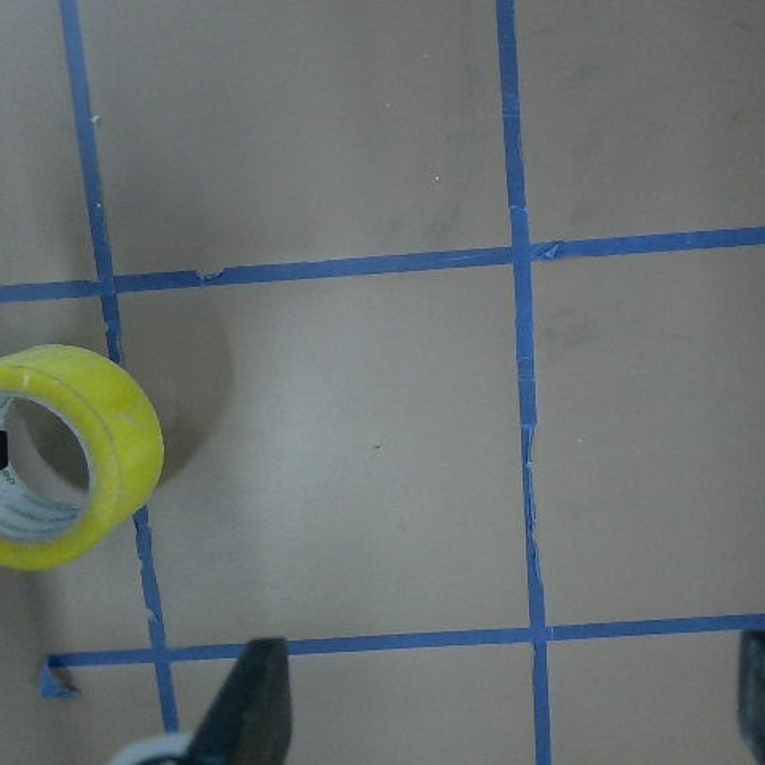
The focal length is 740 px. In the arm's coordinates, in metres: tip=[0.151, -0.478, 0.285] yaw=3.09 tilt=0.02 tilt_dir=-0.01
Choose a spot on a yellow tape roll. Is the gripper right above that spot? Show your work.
Yellow tape roll: pixel (31, 533)
Spot straight below the gripper: (485, 424)
Gap right in the picture ≈ -0.251 m
Gap up in the picture ≈ -0.047 m
Picture right, in the arm's axes = (cos(yaw), sin(yaw)) = (cos(3.09), sin(3.09)) = (-0.999, 0.052)
Picture up, in the arm's axes = (-sin(yaw), cos(yaw)) = (-0.052, -0.999)
Move = gap right × picture right + gap up × picture up = -0.251 × (-0.999, 0.052) + (-0.047) × (-0.052, -0.999) = (0.253, 0.034) m
Goal = tip + move = (0.151, -0.478) + (0.253, 0.034) = (0.404, -0.444) m
Length of the move = √(0.253² + 0.034²) = 0.255 m
Lined up (within 0.02 m)? 0.255 ≥ 0.02, so no
